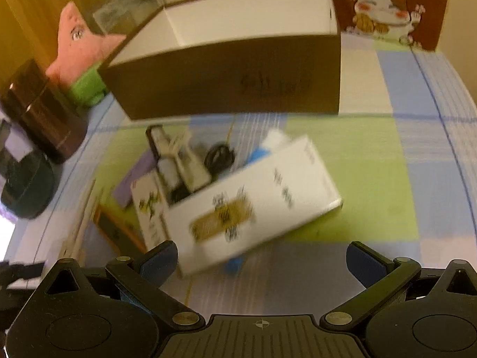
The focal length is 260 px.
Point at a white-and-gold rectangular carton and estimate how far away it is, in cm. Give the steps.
Location: (255, 204)
Edges: (230, 174), (265, 242)
Span in the image = √((265 − 230)² + (242 − 174)²) = 76 px
True span ≈ 5.9 cm
Distance from the camera = focal length × true span / span in the image = 260 × 5.9 / 76 = 20.2 cm
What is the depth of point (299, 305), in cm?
21.2
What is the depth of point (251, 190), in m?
0.196
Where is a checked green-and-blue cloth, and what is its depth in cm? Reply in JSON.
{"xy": [367, 162], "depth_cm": 28.2}
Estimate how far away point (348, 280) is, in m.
0.216
